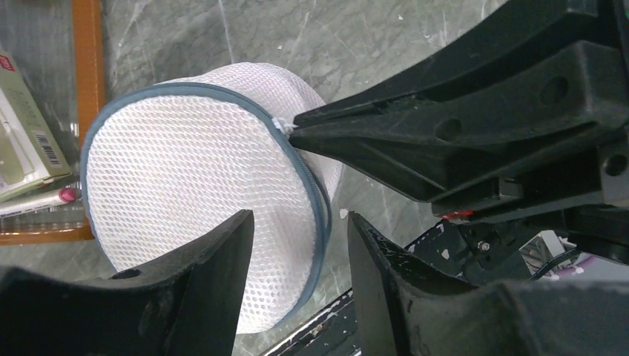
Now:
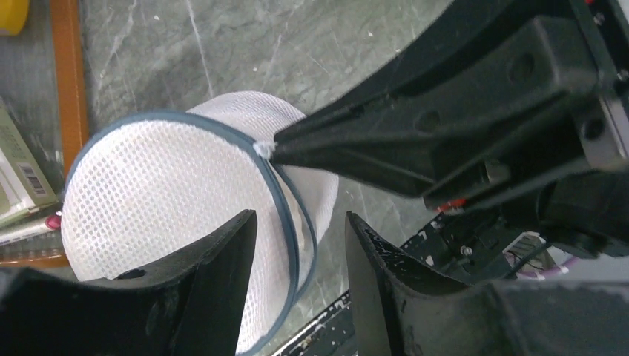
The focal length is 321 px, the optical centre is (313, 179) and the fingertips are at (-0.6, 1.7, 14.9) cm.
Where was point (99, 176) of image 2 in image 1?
[116, 151]
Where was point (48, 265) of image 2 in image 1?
[59, 240]
